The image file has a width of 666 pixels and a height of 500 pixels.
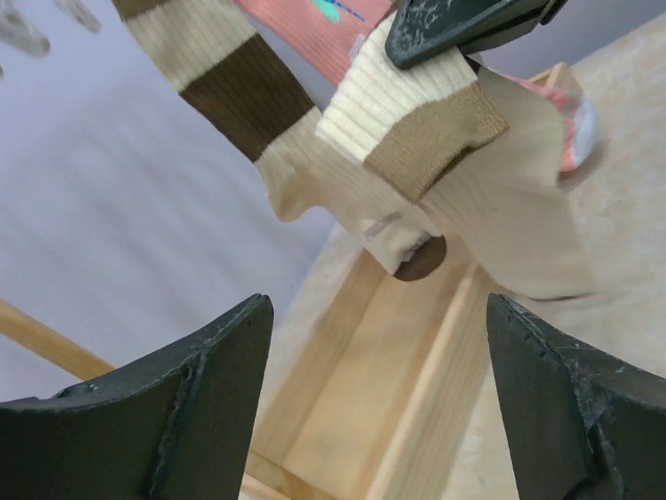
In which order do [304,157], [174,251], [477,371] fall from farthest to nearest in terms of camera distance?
[174,251] → [477,371] → [304,157]

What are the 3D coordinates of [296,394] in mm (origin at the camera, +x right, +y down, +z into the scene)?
(-41, 163, 516)

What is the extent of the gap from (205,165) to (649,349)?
72.2 cm

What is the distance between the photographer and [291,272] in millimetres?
853

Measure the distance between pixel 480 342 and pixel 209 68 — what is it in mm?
290

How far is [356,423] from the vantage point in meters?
0.445

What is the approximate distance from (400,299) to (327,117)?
0.372 meters

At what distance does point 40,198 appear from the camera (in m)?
0.659

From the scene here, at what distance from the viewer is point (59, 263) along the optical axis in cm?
65.1

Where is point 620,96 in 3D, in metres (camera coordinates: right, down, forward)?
(0.329, -0.176, 0.480)

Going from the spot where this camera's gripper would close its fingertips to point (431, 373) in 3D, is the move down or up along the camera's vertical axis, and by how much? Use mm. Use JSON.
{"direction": "down", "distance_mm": 75}

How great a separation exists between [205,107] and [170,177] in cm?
49.9

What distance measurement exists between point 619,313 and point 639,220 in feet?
0.305

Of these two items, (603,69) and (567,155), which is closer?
(567,155)

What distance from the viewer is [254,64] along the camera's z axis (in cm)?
30.6

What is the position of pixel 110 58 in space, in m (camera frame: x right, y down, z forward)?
(-0.359, -0.310, 0.765)

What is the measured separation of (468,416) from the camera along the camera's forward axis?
0.348 m

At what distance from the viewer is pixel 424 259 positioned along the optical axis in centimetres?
36.5

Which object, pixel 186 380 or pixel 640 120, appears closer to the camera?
pixel 186 380

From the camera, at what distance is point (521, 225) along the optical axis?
31.1 centimetres

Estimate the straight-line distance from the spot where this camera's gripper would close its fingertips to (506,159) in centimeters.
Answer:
17.6

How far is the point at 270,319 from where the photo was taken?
0.487 feet

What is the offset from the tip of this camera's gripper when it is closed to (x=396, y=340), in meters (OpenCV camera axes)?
(0.055, 0.079, 0.338)

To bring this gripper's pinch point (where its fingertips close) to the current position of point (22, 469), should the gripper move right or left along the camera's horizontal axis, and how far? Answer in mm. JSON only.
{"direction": "left", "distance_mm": 51}

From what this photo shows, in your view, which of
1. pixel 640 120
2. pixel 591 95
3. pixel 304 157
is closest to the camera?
pixel 304 157

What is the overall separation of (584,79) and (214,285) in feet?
2.073

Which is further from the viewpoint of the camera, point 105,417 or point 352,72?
point 352,72
